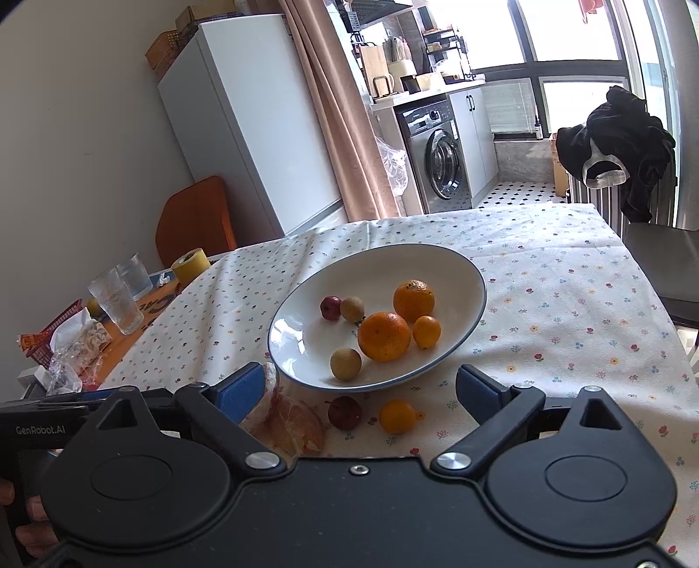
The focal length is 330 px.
distance from camera to the yellow tape roll?
Answer:
about 0.611 metres
What's the depth of the white oval bowl in this frame?
Answer:
about 0.376 metres
Determine the distance from the small kumquat at (397, 417) to the white oval bowl at (385, 266).
Answer:
about 0.197 metres
Judging by the image, how wide do you think the dark red fruit is?
Answer:
about 0.027 metres
